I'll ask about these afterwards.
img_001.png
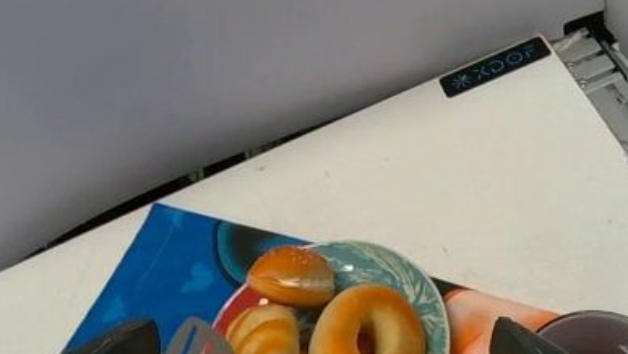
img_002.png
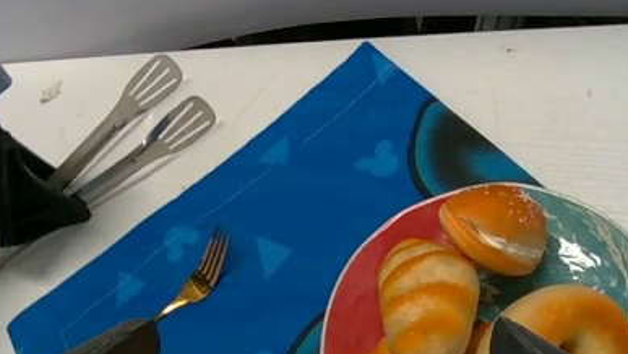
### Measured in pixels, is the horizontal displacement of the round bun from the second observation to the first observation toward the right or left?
left

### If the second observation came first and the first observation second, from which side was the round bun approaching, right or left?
right

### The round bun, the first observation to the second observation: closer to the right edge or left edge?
right edge

